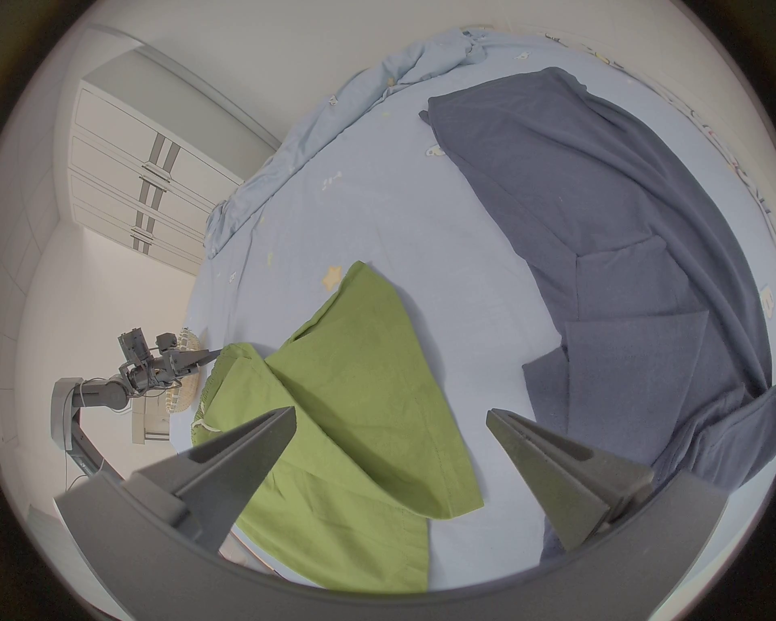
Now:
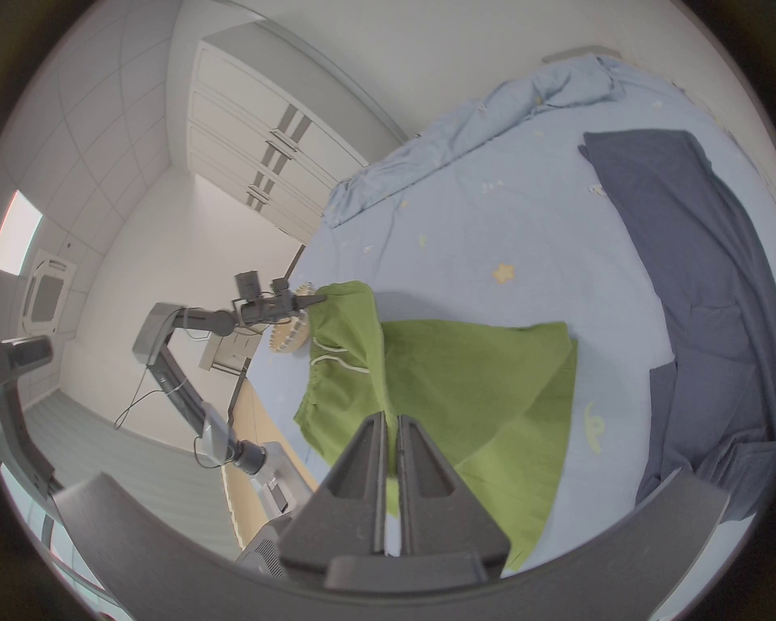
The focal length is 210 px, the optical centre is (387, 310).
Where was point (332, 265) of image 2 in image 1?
[209, 302]
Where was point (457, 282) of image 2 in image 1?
[293, 299]
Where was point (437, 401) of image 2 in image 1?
hidden
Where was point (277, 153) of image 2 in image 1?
[152, 187]
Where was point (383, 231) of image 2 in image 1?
[244, 254]
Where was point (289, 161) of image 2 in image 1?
[165, 194]
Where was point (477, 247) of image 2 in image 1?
[310, 253]
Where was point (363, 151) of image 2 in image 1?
[236, 169]
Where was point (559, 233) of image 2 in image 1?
[388, 213]
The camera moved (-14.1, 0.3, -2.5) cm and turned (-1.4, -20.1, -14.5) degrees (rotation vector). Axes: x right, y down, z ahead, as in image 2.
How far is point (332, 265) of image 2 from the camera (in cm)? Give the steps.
Match in image 1: (209, 302)
Lens distortion: too large to triangulate
Estimated depth ≈ 80.4 cm
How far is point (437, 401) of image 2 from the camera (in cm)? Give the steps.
Match in image 1: hidden, so can't triangulate
Estimated depth ≈ 25.0 cm
